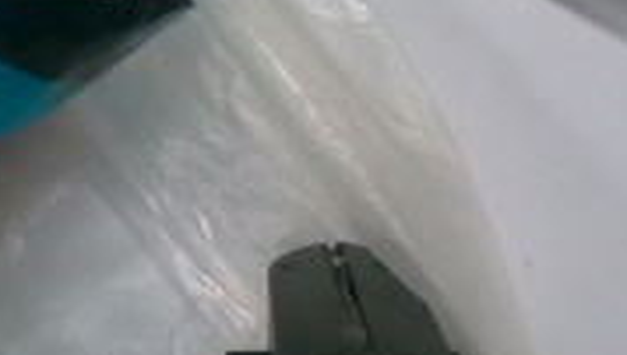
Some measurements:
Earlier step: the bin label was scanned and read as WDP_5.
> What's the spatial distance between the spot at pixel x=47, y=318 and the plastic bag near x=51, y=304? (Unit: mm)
2
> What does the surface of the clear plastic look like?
It is wrinkled and creased, with shiny streaks where it catches the light.
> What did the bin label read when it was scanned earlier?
WDP_5
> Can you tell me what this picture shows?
A dark grey gripper tip is in front of crinkled, see-through plastic on a pale surface, with a black and blue area in the upper left corner.
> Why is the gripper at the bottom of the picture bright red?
It isn't red; the gripper at the bottom is dark grey.
